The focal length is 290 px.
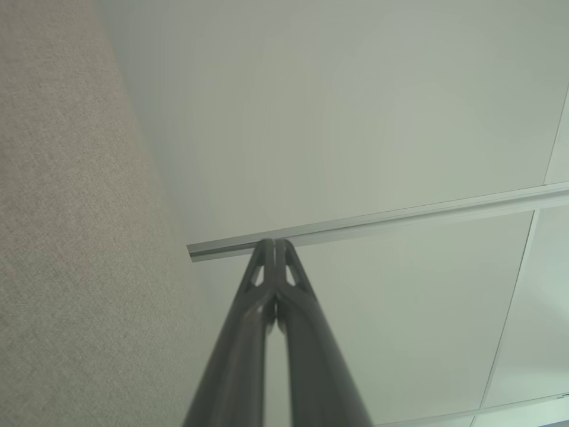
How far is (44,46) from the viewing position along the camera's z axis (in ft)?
0.740

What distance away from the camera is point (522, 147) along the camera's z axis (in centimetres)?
77.2

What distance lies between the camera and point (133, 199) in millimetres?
319

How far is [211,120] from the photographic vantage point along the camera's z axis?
26.75 inches

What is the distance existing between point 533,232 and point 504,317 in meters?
0.360

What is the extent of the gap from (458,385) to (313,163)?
44.83 inches

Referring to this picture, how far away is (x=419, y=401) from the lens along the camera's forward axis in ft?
3.781

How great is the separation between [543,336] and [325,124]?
1.173m

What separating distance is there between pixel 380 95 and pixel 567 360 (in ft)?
4.345

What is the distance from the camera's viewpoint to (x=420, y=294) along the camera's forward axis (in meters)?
0.962

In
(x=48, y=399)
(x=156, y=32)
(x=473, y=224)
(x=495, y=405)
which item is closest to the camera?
(x=48, y=399)

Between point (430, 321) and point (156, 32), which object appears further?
point (430, 321)

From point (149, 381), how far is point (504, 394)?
5.030 feet

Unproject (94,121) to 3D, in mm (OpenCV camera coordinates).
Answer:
(-184, -89, 276)

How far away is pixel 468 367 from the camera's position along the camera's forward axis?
109.3 centimetres

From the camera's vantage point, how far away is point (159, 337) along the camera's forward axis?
1.010 ft

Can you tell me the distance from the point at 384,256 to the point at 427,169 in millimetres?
283

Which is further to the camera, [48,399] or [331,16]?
[331,16]

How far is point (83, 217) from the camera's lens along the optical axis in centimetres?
22.9

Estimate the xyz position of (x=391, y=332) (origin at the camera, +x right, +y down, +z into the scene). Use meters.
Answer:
(0.387, 0.429, 1.020)

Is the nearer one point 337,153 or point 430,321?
point 337,153

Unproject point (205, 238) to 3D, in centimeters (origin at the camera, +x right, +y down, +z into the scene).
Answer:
(-22.1, 7.1, 80.3)

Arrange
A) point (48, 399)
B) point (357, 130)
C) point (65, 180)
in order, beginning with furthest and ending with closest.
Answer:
point (357, 130) > point (65, 180) > point (48, 399)
